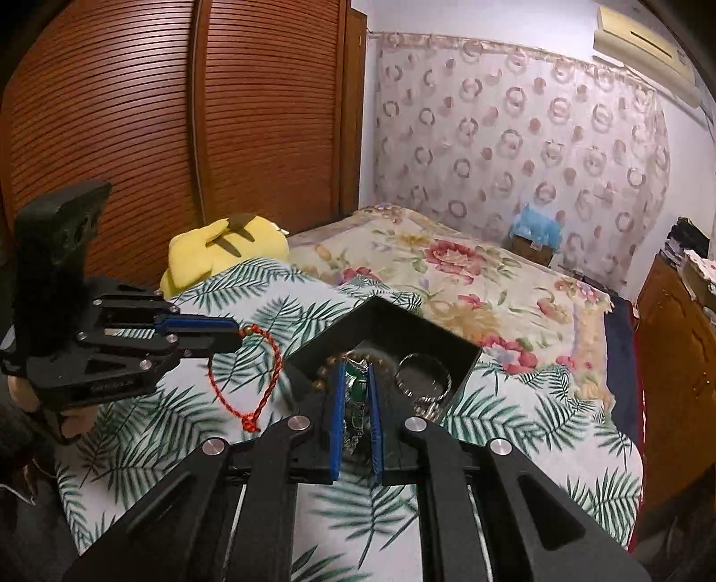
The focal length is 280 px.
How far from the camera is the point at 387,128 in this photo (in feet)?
6.201

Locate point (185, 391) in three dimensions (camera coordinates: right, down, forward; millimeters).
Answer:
(-185, 96, 246)

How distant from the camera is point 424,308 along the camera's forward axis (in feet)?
2.626

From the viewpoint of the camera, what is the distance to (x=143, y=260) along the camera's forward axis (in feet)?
2.311

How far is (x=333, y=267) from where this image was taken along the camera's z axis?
0.952 m

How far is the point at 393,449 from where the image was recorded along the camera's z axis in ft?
0.233

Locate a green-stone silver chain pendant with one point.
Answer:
(356, 392)

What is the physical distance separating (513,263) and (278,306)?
109.1 cm

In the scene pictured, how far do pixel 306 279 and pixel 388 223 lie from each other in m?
0.965

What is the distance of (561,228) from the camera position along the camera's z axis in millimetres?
1477

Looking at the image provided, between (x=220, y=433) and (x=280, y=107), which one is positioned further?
(x=280, y=107)

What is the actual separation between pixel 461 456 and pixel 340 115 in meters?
1.389

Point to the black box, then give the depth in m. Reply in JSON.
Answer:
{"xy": [416, 331], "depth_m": 0.271}

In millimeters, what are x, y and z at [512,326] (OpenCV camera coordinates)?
(483, 76, 758)

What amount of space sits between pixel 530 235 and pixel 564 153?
0.656m

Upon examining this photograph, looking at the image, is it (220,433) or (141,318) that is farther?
(220,433)

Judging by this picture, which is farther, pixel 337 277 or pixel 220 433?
pixel 337 277

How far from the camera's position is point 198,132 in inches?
25.47

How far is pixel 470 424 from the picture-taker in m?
0.227
